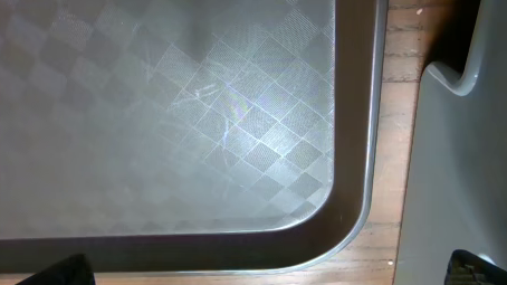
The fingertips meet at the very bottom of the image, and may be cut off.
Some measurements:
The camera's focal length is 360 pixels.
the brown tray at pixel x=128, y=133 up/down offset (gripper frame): Up by 1.5cm.
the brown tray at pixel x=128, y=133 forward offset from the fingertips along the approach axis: 6.8cm.
